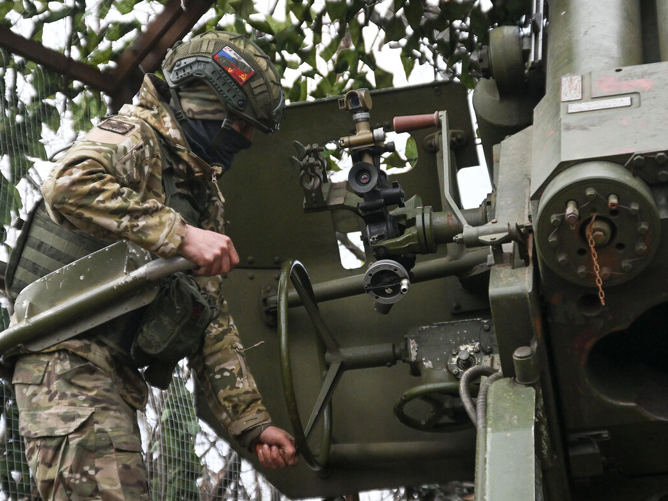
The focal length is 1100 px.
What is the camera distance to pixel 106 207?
342cm

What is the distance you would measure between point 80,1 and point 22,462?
2291 millimetres

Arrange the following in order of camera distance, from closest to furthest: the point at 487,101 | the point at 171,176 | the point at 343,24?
the point at 171,176
the point at 487,101
the point at 343,24

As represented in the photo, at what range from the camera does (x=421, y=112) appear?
492cm

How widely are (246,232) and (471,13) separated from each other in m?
1.79

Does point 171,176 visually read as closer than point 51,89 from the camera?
Yes

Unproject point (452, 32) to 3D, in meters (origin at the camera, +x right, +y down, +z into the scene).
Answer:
(0.64, -1.18, 5.97)

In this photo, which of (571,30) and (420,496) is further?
(420,496)

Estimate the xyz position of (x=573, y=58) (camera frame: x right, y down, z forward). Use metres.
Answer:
(0.77, -0.61, 3.50)

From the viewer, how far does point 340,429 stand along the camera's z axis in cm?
478

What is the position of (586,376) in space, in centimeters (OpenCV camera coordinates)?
(74, 37, 320)

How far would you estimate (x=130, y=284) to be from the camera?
350cm

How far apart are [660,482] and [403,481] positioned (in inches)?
55.2

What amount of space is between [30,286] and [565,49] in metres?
1.92

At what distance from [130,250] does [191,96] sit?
0.72 m

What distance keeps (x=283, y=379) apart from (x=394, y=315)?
3.55 feet

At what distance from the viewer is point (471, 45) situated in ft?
19.6

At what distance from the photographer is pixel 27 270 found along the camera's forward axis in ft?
12.3

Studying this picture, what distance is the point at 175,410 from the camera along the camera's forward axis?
5.03m

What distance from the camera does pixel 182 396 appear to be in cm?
510

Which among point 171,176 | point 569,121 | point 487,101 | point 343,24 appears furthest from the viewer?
point 343,24

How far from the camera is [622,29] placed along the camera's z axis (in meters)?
3.53
